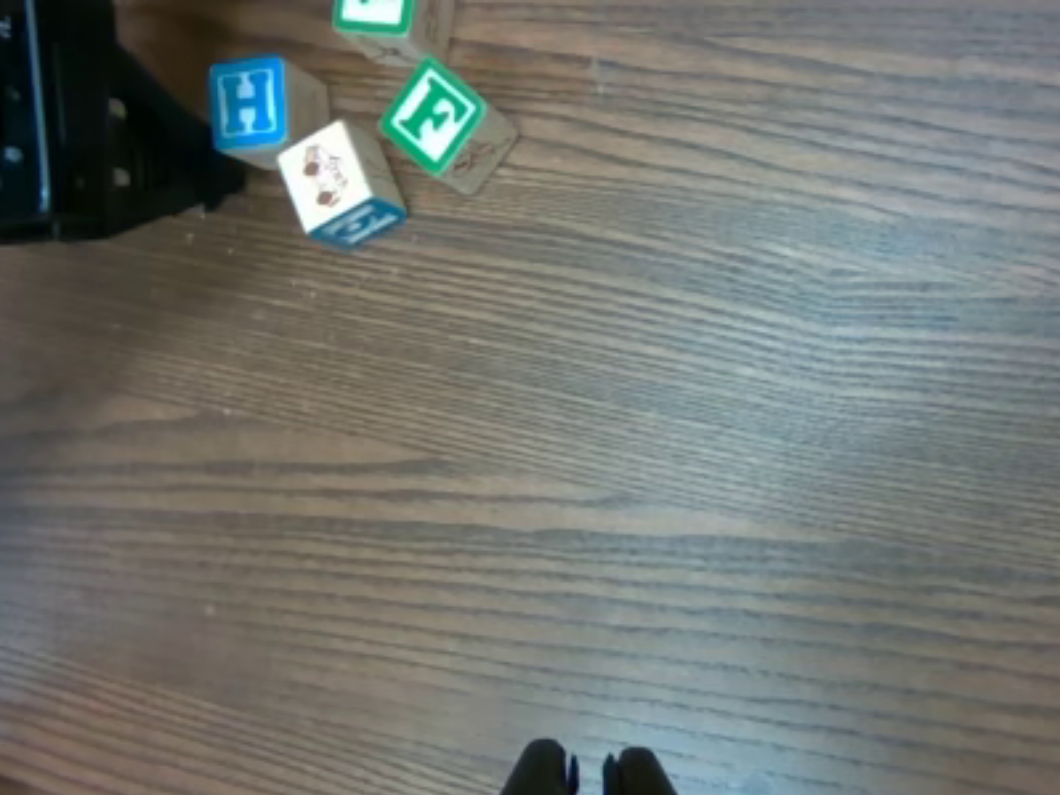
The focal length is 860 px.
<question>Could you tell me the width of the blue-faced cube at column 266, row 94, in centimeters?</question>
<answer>4.2 centimeters</answer>
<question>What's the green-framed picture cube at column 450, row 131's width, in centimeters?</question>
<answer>4.0 centimeters</answer>
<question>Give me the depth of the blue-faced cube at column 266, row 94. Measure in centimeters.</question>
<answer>30.1 centimeters</answer>
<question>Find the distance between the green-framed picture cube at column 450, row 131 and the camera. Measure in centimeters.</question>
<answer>28.9 centimeters</answer>
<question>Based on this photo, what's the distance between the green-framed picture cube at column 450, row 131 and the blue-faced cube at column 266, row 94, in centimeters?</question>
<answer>7.1 centimeters</answer>
